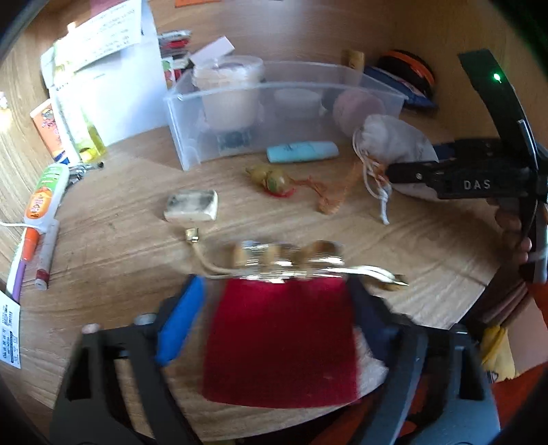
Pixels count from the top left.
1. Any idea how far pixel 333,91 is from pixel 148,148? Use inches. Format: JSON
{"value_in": 9.2}
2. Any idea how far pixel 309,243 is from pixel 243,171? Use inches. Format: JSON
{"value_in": 3.7}
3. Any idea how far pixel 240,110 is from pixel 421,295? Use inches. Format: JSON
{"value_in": 8.0}
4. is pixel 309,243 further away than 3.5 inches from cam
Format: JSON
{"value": true}
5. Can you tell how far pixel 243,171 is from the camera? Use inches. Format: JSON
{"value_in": 7.5}
